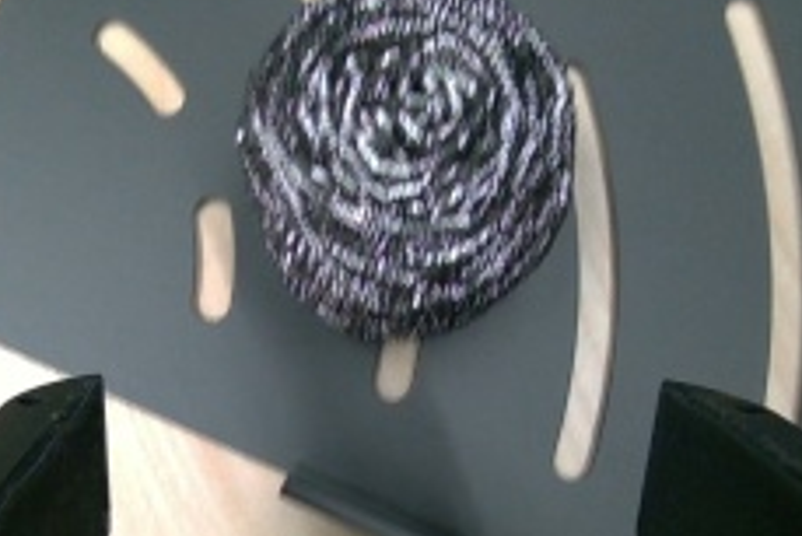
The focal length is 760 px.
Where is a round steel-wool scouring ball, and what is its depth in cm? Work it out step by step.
Pixel: (408, 127)
Opposite edges: (243, 154), (572, 154)
Size in pixels = 572 - 243 = 329 px
Actual size: about 5.5 cm
Distance = focal length * actual size / size in pixels = 760 * 5.5 / 329 = 12.7 cm
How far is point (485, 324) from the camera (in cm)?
15.9
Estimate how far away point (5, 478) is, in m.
0.072
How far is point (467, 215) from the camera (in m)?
0.123
